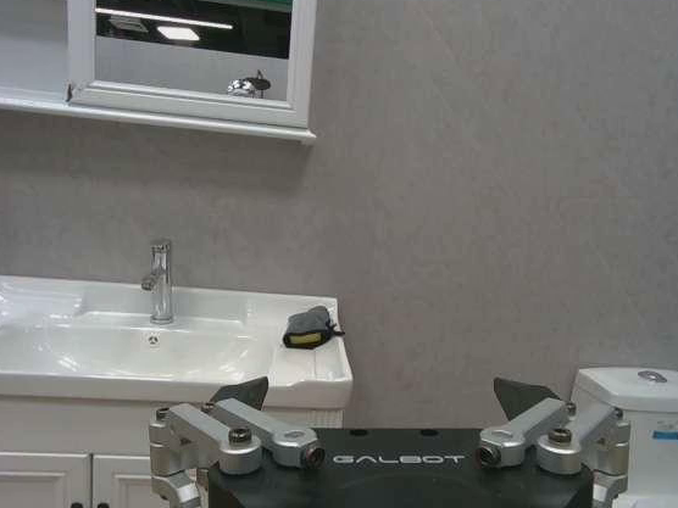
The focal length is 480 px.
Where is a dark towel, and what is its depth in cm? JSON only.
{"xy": [306, 329], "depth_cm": 93.9}
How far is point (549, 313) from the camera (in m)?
1.172
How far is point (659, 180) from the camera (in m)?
1.140
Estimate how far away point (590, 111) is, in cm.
108.9
